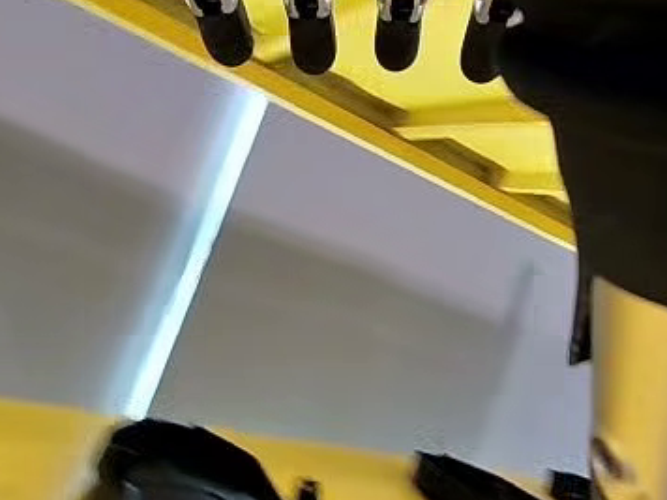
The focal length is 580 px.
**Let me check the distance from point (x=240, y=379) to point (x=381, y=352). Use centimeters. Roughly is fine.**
Around 26 cm.

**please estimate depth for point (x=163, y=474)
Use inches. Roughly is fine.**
Close to 18 in.

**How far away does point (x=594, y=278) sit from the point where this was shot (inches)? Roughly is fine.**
Point (x=594, y=278) sits about 3 in away.

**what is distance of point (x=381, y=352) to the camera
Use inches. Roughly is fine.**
Roughly 42 in from the viewpoint.

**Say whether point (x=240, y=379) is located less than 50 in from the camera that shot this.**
Yes.

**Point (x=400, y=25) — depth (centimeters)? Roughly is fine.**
The depth is 19 cm.

